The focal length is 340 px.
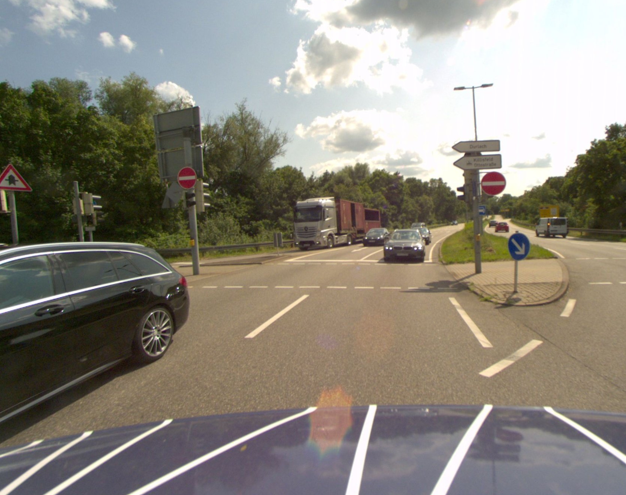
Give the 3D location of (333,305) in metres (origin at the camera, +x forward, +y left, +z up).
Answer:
(7.50, -0.52, -1.26)

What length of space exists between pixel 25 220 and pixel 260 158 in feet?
90.6

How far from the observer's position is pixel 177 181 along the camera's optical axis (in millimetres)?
12475

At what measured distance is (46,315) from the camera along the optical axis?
3.31 metres

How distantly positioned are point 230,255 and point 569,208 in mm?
48619

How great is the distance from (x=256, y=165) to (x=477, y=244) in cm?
3552

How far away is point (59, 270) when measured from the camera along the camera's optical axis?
3.63 metres

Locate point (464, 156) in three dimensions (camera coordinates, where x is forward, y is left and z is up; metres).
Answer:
(9.82, -4.74, 2.83)

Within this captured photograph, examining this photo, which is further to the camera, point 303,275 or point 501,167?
point 303,275

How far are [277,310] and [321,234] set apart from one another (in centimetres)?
1780

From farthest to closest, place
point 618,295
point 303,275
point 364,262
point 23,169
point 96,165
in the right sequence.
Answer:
point 96,165 → point 23,169 → point 364,262 → point 303,275 → point 618,295

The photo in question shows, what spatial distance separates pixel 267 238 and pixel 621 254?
87.2ft

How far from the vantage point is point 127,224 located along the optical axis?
108 ft

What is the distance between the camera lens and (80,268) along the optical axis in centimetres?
387

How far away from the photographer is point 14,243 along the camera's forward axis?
25510mm

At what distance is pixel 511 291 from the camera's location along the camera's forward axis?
24.0 ft

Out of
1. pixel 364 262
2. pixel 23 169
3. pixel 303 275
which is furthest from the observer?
pixel 23 169

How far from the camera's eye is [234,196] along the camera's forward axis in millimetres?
44527

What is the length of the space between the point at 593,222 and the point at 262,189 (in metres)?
39.8

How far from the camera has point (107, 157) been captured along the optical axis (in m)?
27.0

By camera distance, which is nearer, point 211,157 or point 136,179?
point 136,179

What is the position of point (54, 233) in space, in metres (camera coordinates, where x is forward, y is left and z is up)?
(24.97, 15.86, 0.95)

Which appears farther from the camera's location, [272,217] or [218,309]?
[272,217]
